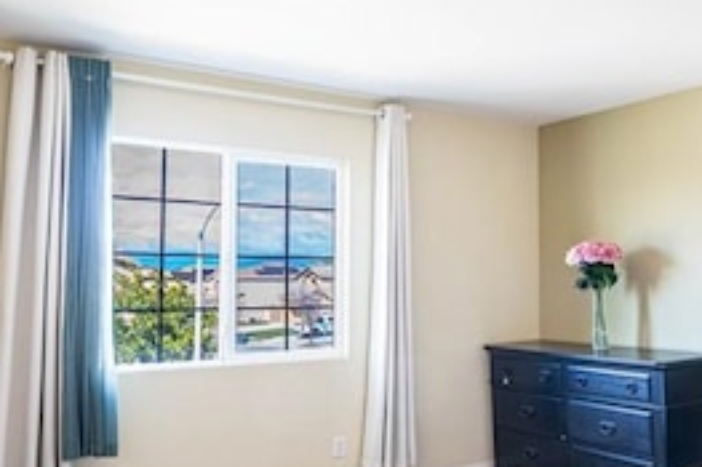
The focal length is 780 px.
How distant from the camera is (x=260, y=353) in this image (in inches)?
166

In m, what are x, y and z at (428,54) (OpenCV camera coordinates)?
(0.37, -0.78, 3.61)

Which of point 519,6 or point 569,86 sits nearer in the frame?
point 519,6

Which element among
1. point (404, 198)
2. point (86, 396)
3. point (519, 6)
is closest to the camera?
point (519, 6)

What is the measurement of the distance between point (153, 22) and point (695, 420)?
2.90 m

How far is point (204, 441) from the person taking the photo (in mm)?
3969

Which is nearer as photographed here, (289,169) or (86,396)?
(86,396)

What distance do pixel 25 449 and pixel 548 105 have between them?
3048mm

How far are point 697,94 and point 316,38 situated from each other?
194 cm

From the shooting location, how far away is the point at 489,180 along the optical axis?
481 centimetres

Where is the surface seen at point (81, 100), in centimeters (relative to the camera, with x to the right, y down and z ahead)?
(-107, -53, 377)

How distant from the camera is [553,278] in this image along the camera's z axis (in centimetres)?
481

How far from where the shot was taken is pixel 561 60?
3.56m

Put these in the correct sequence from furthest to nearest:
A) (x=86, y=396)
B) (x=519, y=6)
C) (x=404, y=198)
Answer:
(x=404, y=198) > (x=86, y=396) > (x=519, y=6)

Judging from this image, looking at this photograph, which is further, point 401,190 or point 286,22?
point 401,190

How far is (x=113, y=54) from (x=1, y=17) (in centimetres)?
51

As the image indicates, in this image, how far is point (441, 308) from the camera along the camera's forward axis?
4.58 m

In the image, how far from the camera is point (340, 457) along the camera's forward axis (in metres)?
4.23

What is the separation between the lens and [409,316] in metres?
4.33

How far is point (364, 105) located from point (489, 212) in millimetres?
983

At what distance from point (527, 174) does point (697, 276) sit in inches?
56.7

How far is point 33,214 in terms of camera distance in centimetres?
365

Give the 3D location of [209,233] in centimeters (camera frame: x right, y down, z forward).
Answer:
(-65, 2, 420)
